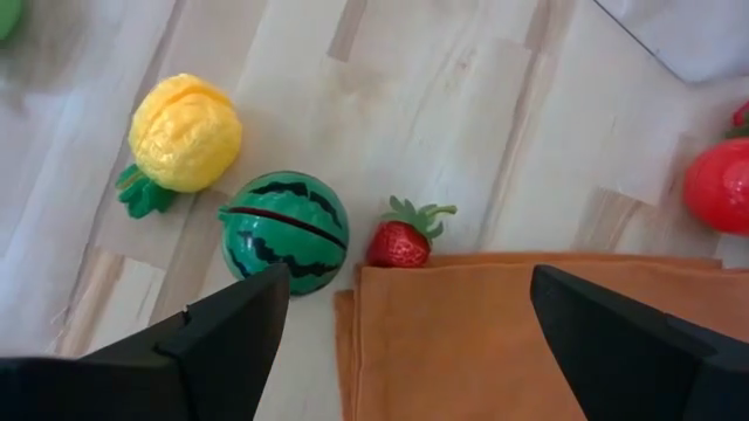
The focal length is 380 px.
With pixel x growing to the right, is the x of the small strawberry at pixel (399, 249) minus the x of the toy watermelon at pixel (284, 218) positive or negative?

positive

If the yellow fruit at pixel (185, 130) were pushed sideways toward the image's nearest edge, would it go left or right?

left

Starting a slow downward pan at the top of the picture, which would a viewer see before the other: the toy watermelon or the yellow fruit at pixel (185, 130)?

the yellow fruit

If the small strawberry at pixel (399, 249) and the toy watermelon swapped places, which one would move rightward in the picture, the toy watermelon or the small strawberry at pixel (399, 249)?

the toy watermelon

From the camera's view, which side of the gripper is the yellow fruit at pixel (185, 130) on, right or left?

left

